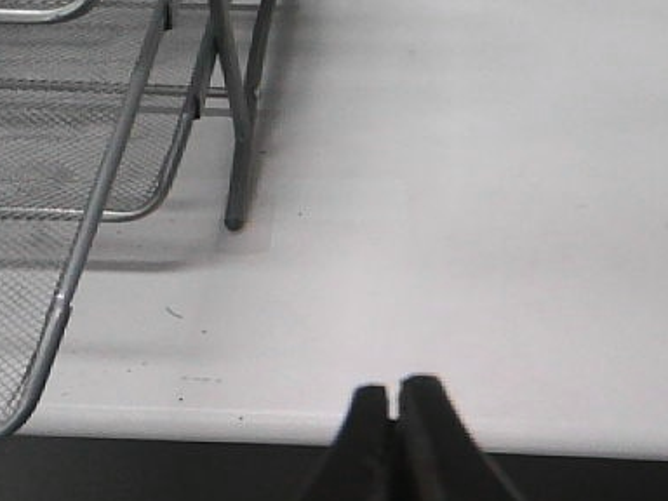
which is deeper pixel (218, 317) or pixel (428, 39)
Answer: Pixel (428, 39).
what is distance of pixel (498, 225) to the camera
Answer: 0.472 meters.
hey which is further back, pixel (334, 498) or pixel (656, 96)
Answer: Pixel (656, 96).
From where this photo was taken, how far away is pixel (514, 70)?
Answer: 0.537 meters.
distance from camera to pixel (407, 446)?
Answer: 0.094 meters.
What's the 3D distance pixel (514, 70) to pixel (334, 498)?
Answer: 0.487 meters.
How far apart, point to point, are pixel (407, 446) and pixel (218, 317)?
Answer: 0.370 meters.
Based on this photo, what's the distance between pixel (498, 225) and pixel (656, 96)?
Answer: 0.140 meters.
